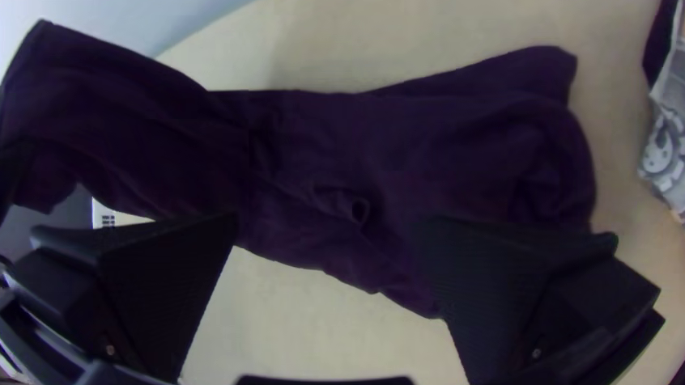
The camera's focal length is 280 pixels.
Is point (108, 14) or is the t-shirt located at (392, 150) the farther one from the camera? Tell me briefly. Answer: Point (108, 14), I'd say.
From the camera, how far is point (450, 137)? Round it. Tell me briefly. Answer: That's 0.15 m.
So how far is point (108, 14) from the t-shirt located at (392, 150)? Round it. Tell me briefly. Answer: It comes to 0.50 m.
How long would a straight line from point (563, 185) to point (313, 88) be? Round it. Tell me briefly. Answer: Roughly 0.21 m.
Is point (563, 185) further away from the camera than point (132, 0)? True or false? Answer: False.
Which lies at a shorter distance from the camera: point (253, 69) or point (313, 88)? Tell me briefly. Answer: The nearer one is point (313, 88).
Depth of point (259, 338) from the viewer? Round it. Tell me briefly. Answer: Approximately 0.30 m.
